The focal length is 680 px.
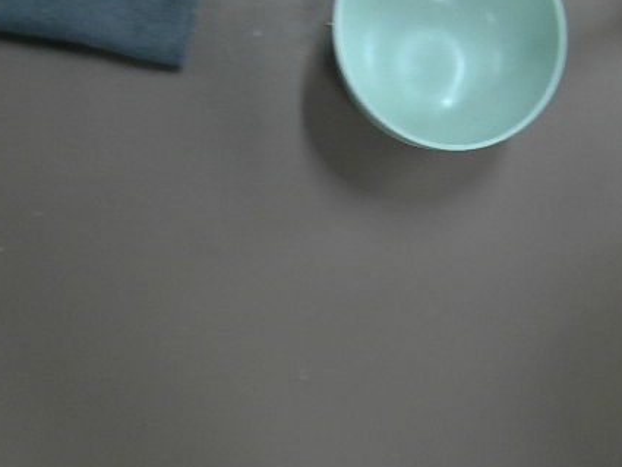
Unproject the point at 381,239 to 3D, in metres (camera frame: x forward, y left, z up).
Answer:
(0.420, -0.044, -0.004)

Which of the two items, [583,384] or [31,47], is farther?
[583,384]

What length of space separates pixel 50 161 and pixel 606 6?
1.214ft

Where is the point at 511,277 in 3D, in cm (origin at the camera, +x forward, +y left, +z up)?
(43.1, -12.9, -2.8)

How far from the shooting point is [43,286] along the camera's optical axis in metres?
0.388

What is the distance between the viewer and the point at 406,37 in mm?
423

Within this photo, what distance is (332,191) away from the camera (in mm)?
418

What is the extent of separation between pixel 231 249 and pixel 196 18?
140mm

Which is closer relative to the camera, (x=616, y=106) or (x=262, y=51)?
(x=262, y=51)

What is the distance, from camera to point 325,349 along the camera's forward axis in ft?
1.343

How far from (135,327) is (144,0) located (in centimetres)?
18.8

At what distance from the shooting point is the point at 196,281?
1.316ft

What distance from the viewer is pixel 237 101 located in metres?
0.413

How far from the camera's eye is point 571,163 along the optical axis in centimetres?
44.3

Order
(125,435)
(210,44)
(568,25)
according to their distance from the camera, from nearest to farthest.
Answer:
(125,435), (210,44), (568,25)

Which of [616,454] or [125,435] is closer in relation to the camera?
[125,435]

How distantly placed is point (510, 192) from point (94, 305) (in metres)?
0.265

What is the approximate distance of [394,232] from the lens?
42.1cm

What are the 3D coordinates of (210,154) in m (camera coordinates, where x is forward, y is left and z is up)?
(0.408, 0.060, 0.047)

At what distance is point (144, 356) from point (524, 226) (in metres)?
0.251

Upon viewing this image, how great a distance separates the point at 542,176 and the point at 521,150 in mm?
22

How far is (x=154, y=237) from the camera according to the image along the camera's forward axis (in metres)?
0.400

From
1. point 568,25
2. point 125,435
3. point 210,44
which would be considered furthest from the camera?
point 568,25
